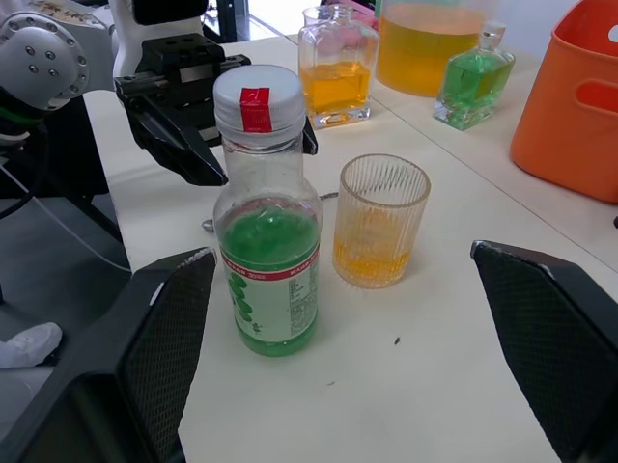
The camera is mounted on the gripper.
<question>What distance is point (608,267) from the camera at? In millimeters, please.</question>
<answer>352 mm</answer>
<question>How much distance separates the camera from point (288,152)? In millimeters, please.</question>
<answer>174 mm</answer>
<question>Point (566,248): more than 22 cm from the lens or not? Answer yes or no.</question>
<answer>yes</answer>
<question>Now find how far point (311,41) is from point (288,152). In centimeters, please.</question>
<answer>35.1 cm</answer>
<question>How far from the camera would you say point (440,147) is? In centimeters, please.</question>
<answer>49.8 cm</answer>
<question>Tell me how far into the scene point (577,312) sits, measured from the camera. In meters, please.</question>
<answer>0.065 m</answer>
